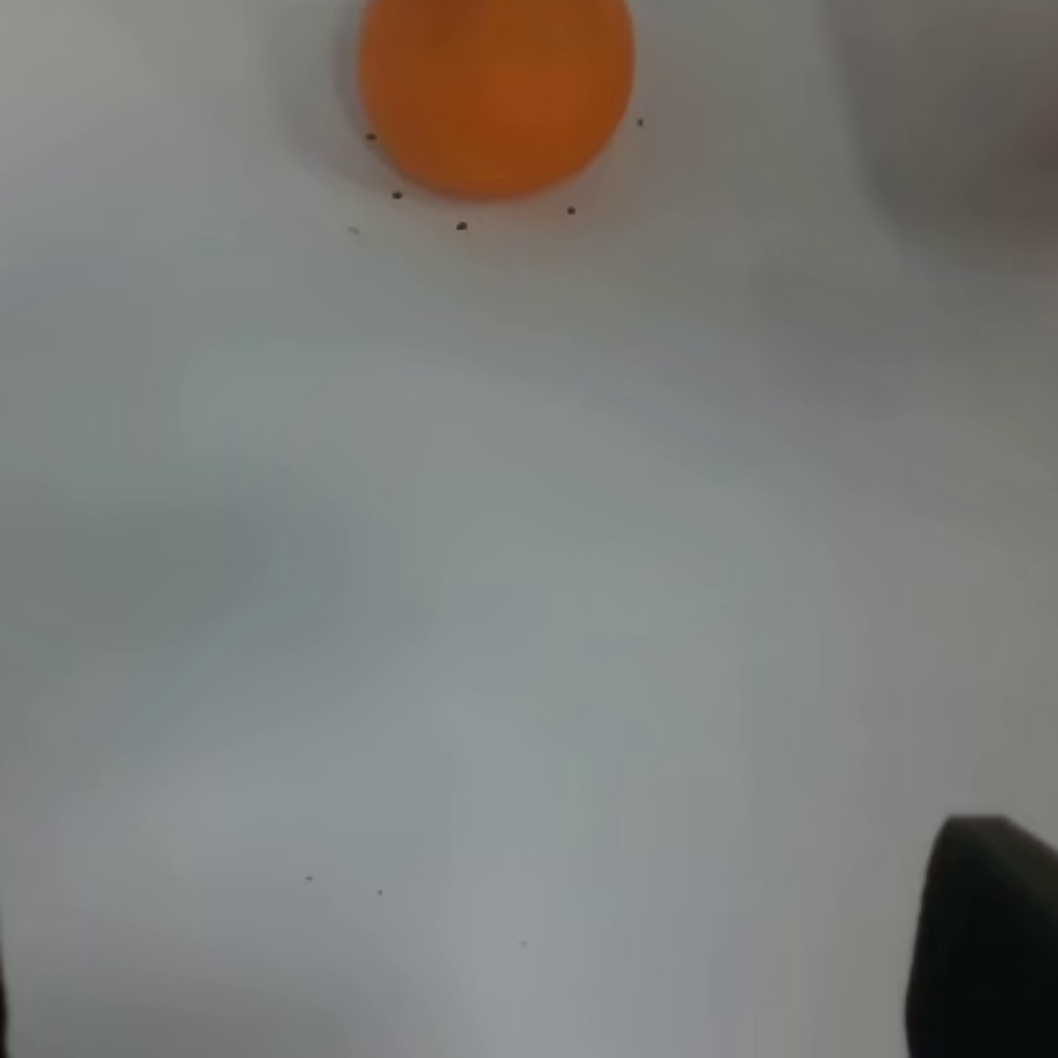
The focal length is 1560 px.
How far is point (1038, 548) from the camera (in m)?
0.40
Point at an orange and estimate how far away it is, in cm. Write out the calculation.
Location: (496, 27)
Edge pixels: (359, 61), (633, 61)
Size in the image = 633 - 359 = 274 px
True size ≈ 7.9 cm
Depth = focal length × true size / size in the image = 1560 × 7.9 / 274 = 45.0 cm
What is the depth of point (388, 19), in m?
0.45
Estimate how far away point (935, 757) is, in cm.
37.0
